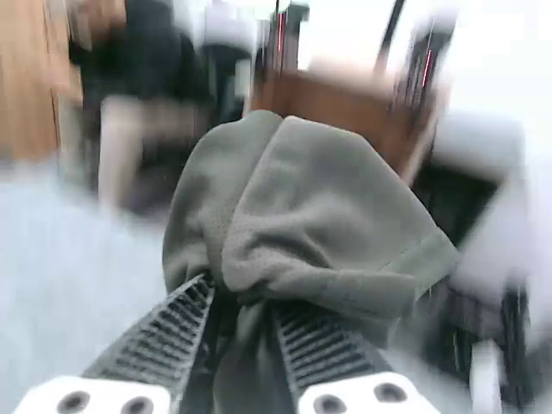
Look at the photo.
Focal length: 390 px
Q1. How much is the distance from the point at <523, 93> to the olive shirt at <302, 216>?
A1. around 977 millimeters

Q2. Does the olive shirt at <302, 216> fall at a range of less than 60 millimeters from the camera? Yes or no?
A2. no

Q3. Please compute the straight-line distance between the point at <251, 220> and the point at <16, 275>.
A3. around 495 millimeters

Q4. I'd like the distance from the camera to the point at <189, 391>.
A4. around 82 millimeters

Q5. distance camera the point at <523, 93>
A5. around 881 millimeters

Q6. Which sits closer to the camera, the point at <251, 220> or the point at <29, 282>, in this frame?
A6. the point at <251, 220>

